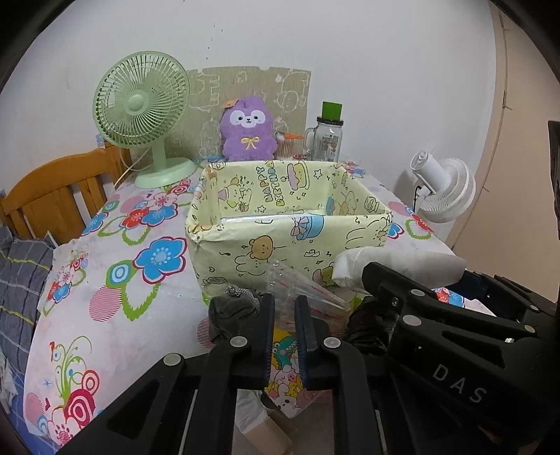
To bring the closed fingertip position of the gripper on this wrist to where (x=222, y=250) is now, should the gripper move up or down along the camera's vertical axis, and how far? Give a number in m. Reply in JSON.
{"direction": "up", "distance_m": 0.030}

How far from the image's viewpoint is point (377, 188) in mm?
493

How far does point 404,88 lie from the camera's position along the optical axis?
53.8 centimetres

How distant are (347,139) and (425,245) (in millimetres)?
492

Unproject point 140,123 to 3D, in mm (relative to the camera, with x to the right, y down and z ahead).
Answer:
(-279, -238, 304)

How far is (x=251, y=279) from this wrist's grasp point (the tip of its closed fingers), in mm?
74

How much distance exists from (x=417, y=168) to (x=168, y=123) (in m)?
0.769

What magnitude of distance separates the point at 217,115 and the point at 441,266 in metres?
0.638

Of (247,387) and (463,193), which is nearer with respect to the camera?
(247,387)

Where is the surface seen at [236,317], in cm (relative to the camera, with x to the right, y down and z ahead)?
(-3.7, 5.8, 16.3)

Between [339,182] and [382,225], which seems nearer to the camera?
[382,225]

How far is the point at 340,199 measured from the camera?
0.947ft

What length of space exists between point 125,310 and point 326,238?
23.9 centimetres

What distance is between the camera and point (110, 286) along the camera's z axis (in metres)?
0.215

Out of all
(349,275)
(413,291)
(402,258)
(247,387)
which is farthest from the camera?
(349,275)

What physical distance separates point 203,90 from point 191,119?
0.093 m

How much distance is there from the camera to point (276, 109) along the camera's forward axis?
549mm

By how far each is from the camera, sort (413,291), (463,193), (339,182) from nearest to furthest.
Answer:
1. (413,291)
2. (339,182)
3. (463,193)

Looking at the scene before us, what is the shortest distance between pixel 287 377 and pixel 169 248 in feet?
0.778

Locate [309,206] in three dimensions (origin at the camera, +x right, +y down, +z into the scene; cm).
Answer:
(4.3, -6.0, 33.4)

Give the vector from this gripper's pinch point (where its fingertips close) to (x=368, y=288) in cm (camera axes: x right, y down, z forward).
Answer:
(5.1, -0.8, -1.1)

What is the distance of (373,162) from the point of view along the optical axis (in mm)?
731

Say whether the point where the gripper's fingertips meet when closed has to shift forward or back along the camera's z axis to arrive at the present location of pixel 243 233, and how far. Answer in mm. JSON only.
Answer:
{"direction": "forward", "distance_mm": 33}

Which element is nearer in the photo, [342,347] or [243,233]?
[342,347]

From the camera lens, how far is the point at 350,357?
6.4 cm

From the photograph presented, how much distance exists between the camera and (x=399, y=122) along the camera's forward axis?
63.3cm

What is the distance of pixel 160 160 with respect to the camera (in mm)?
451
